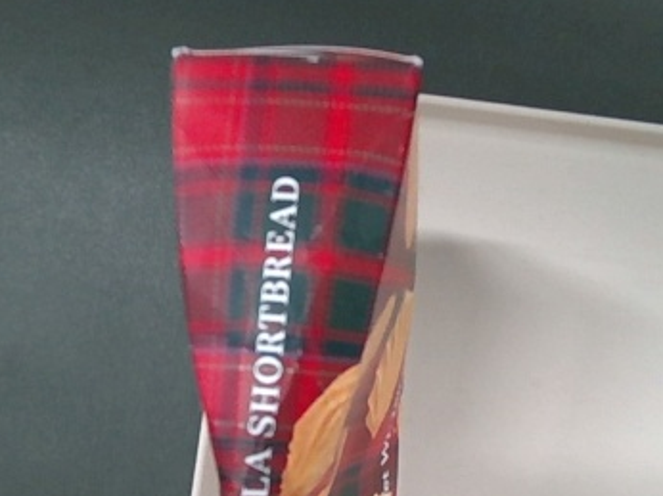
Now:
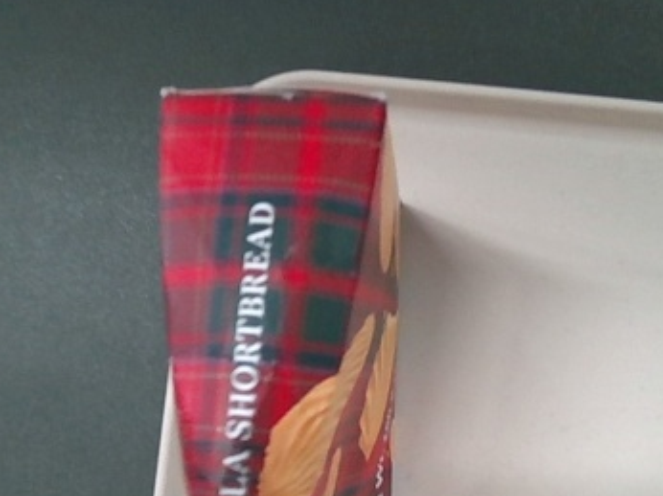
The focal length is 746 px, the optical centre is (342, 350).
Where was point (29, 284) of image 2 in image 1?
[96, 255]
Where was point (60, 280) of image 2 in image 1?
[122, 253]
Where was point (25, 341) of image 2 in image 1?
[92, 303]
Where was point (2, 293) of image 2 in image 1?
[73, 263]
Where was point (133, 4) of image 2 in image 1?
[187, 21]
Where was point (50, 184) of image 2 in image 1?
[115, 172]
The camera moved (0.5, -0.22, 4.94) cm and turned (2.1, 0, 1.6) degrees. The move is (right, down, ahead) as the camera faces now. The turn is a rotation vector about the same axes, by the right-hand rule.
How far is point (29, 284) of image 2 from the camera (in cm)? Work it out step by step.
Same point in image 1: (96, 255)
Lens distortion: small
Without the rotation = (96, 255) rotated by (-2.1, 0, -1.6) degrees = (95, 290)
Shift in x = 95 - 29 = 66 px
Pixels from centre = 95 - 342 = -247 px
Depth = (focal length × move right - pixels from centre × move ahead) / shift = (746 × 0.5 - (-247) × 4.94) / 66 = (373 - (-1220.18)) / 66 = 1593.18 / 66 = 24.1 cm
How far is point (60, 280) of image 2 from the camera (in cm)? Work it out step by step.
Same point in image 1: (122, 253)
Lens distortion: small
Without the rotation = (122, 253) rotated by (-2.1, 0, -1.6) degrees = (121, 287)
Shift in x = 121 - 60 = 61 px
Pixels from centre = 121 - 342 = -221 px
Depth = (focal length × move right - pixels from centre × move ahead) / shift = (746 × 0.5 - (-221) × 4.94) / 61 = (373 - (-1091.74)) / 61 = 1464.74 / 61 = 24.0 cm
